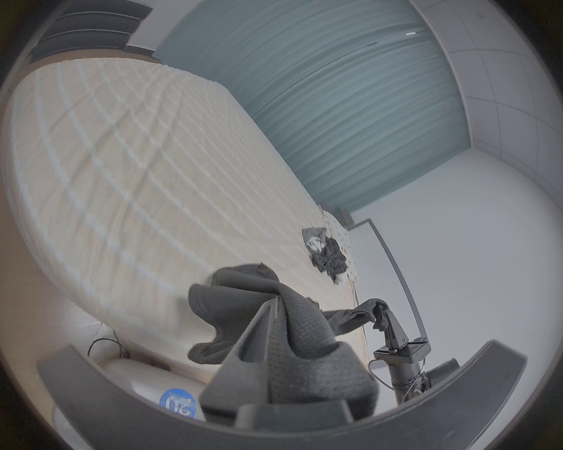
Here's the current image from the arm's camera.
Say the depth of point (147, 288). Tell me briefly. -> Point (147, 288) is at a depth of 17.0 centimetres.
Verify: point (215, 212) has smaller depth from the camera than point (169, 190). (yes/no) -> no
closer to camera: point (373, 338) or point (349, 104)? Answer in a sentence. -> In this photo, of point (373, 338) and point (349, 104), the one closer to the camera is point (373, 338).
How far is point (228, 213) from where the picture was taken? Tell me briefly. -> Point (228, 213) appears at a camera distance of 40.7 centimetres.
